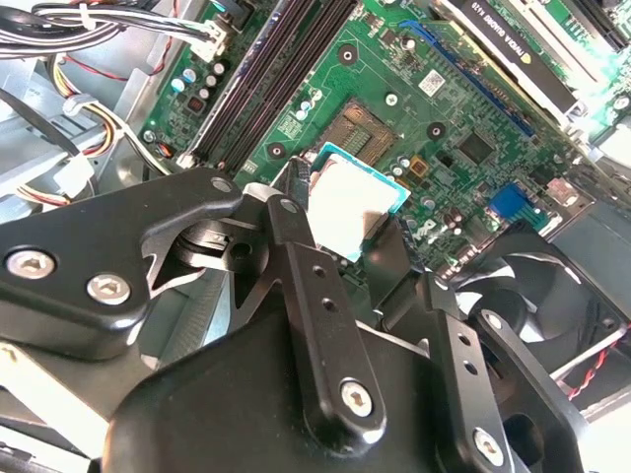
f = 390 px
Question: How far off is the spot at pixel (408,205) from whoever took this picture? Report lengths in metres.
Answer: 0.281 metres

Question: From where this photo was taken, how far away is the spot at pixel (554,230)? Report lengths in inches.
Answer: 9.8 inches

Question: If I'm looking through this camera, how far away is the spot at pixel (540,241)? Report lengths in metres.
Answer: 0.210 metres

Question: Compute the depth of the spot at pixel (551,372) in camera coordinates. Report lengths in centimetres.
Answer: 16.3 centimetres

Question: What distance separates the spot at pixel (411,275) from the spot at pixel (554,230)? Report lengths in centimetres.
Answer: 17.2 centimetres

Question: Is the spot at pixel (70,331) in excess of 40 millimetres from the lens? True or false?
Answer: True

